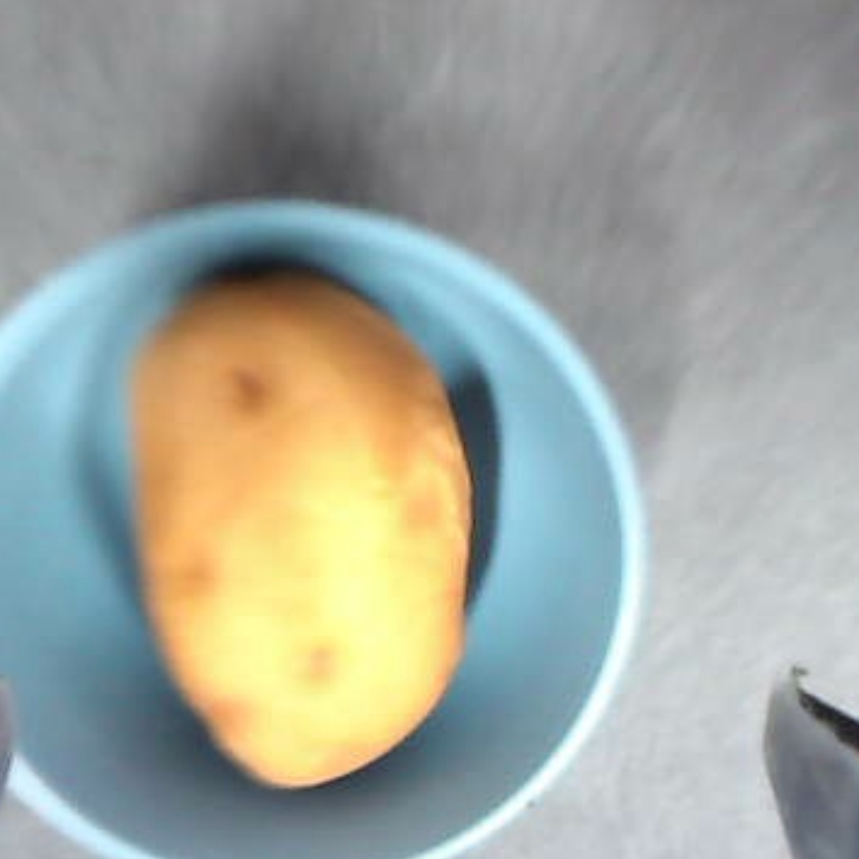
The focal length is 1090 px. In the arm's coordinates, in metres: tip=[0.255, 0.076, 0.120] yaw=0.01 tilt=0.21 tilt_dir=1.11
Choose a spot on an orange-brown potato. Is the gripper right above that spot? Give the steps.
Orange-brown potato: pixel (302, 527)
Where the gripper would land: (375, 592)
Error right in the picture ≈ -0.013 m
Error up in the picture ≈ 0.012 m
Picture right, in the arm's axes = (cos(yaw), sin(yaw)) = (cos(0.01), sin(0.01)) = (1.000, 0.010)
Picture up, in the arm's axes = (-sin(yaw), cos(yaw)) = (-0.010, 1.000)
Move = error right · picture right + error up · picture up = -0.013 · (1.000, 0.010) + 0.012 · (-0.010, 1.000) = (-0.013, 0.012) m
Target = tip + move = (0.255, 0.076) + (-0.013, 0.012) = (0.242, 0.088) m
Length of the move = √((-0.013)² + 0.012²) = 0.018 m
Lined up (within 0.02 m)? 0.018 < 0.02, so yes
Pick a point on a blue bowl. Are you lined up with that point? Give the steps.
Blue bowl: pixel (559, 644)
Where the gripper would land: (375, 592)
Error right in the picture ≈ 0.036 m
Error up in the picture ≈ -0.015 m
Picture right, in the arm's axes = (cos(yaw), sin(yaw)) = (cos(0.01), sin(0.01)) = (1.000, 0.010)
Picture up, in the arm's axes = (-sin(yaw), cos(yaw)) = (-0.010, 1.000)
Move = error right · picture right + error up · picture up = 0.036 · (1.000, 0.010) + (-0.015) · (-0.010, 1.000) = (0.036, -0.015) m
Target = tip + move = (0.255, 0.076) + (0.036, -0.015) = (0.291, 0.061) m
Length of the move = √(0.036² + (-0.015)²) = 0.039 m
Lined up (within 0.02 m)? 0.039 ≥ 0.02, so no
